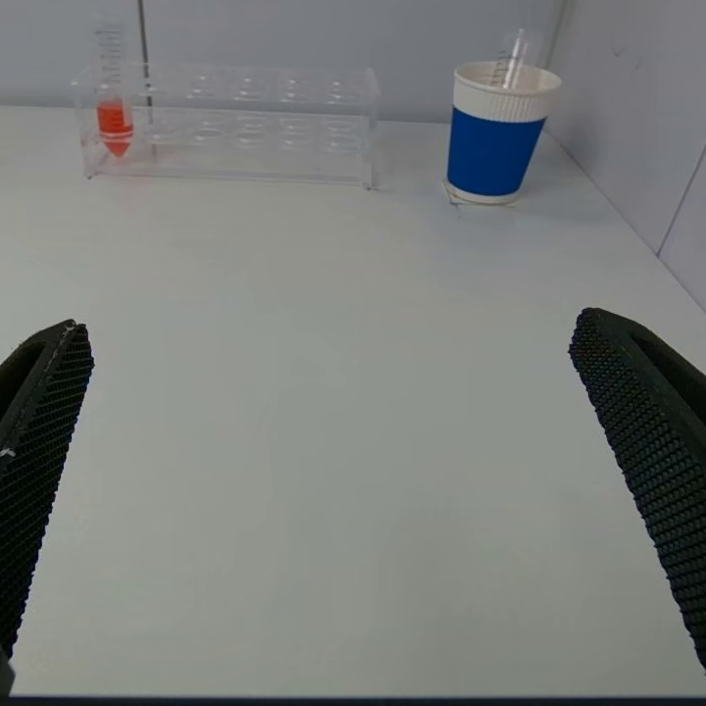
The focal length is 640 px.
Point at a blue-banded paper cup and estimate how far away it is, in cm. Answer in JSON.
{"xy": [497, 114], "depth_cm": 45.6}
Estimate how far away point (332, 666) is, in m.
0.215
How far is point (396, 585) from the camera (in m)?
0.240
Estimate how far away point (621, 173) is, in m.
0.503
